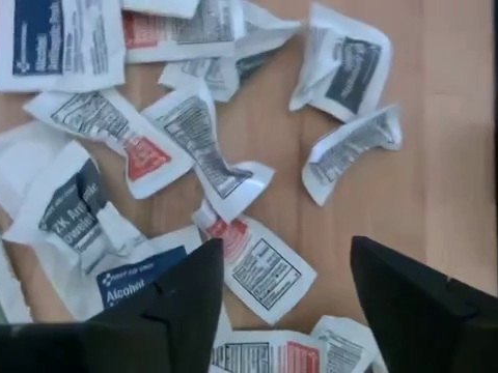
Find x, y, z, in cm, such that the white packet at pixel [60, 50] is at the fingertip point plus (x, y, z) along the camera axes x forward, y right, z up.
(2.5, -8.8, 7.6)
